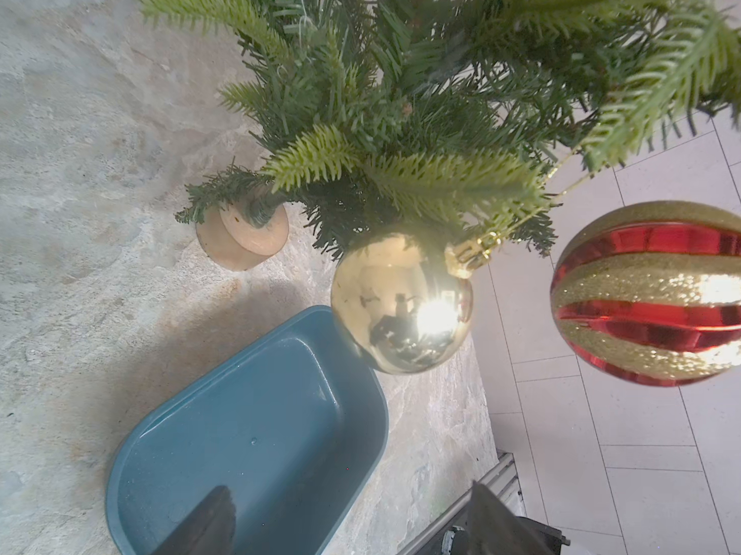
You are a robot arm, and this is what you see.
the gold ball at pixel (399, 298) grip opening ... 1.8 in
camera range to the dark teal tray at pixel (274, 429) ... 13.2 in
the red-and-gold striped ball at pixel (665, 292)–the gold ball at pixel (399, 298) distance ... 4.7 in
